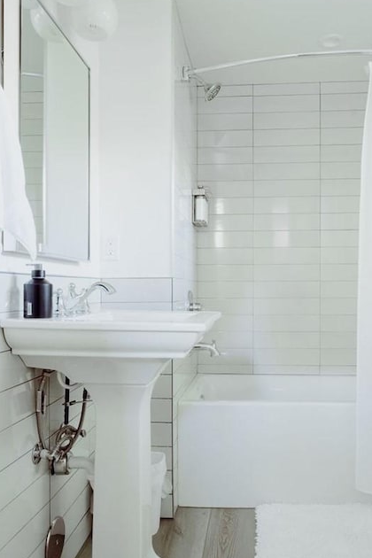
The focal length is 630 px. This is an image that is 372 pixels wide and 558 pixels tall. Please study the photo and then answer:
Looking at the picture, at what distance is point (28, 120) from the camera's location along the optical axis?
78.4 inches

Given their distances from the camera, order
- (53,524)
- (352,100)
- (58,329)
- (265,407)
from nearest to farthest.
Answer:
(58,329), (53,524), (265,407), (352,100)

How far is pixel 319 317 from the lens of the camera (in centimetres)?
396

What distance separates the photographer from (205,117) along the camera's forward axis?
13.3 ft

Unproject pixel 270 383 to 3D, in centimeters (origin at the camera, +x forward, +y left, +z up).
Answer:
(391, -53, -65)

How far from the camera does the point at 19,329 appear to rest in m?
1.69

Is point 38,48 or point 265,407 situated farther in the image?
point 265,407

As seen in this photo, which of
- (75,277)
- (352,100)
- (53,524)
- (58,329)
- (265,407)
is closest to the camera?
(58,329)

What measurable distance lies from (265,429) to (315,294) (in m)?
1.32

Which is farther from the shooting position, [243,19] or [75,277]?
[243,19]

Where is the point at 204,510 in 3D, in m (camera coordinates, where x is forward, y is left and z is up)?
(2.83, -0.08, -1.05)

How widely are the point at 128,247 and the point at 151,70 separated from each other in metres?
0.79

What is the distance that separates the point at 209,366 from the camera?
3998 millimetres

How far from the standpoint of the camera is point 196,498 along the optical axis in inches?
113

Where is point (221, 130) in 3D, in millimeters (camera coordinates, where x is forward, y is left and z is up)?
(4030, -231, 955)

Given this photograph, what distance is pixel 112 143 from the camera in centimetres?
280

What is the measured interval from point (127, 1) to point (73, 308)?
1506 mm

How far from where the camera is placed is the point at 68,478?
7.47ft

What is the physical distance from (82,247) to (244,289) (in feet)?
5.48

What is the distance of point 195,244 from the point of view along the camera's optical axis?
13.0 ft

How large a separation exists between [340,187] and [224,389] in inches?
57.7

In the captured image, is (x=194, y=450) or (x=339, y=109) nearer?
(x=194, y=450)

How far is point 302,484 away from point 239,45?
2.26 meters
